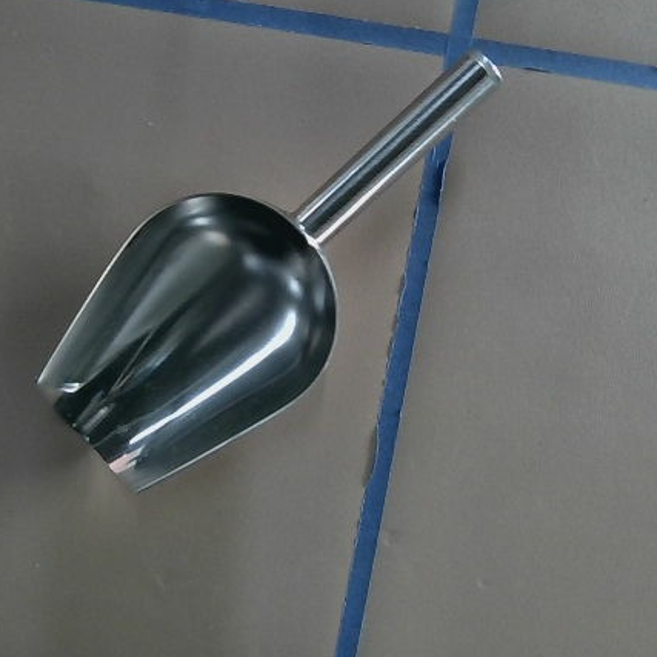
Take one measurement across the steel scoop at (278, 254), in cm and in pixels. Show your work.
Real span ~ 23.4 cm
Edge pixels: (88, 439), (482, 56)
Span in the image = sqrt((482 - 88)**2 + (439 - 56)**2) = 549 px
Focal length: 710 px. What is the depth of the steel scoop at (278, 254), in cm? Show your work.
Distance = focal length * real span / span in the image = 710 * 23.4 / 549 = 30.3 cm
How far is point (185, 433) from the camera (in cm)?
31.5
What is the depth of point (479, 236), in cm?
32.5
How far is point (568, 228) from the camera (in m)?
0.32
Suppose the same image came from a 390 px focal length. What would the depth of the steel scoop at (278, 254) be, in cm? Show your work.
Distance = focal length * real span / span in the image = 390 * 23.4 / 549 = 16.6 cm
